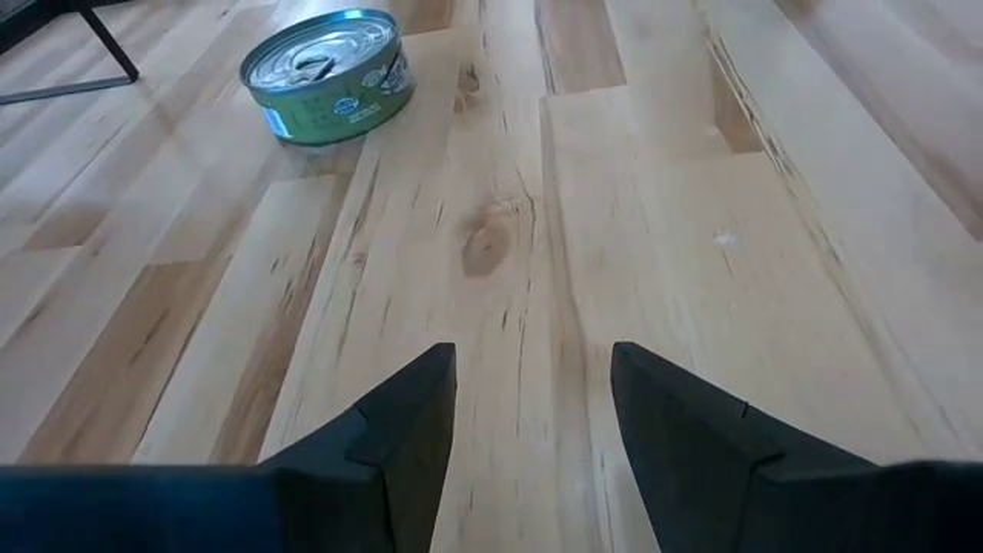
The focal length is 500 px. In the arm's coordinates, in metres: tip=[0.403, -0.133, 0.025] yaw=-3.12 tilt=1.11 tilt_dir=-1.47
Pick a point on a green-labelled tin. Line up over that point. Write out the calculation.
Green-labelled tin: pixel (329, 76)
Spot straight below the gripper: (554, 438)
Offset right in the image ≈ -0.088 m
Offset up in the image ≈ 0.170 m
Image right, in the arm's axes = (cos(yaw), sin(yaw)) = (cos(-3.12), sin(-3.12)) = (-1.000, -0.022)
Image up, in the arm's axes = (-sin(yaw), cos(yaw)) = (0.022, -1.000)
Move = offset right × image right + offset up × image up = -0.088 × (-1.000, -0.022) + 0.170 × (0.022, -1.000) = (0.092, -0.168) m
New position = tip + move = (0.403, -0.133) + (0.092, -0.168) = (0.495, -0.301) m
Length of the move = √(0.092² + (-0.168)²) = 0.192 m
Lined up before moving (within 0.02 m)? 0.192 ≥ 0.02, so no
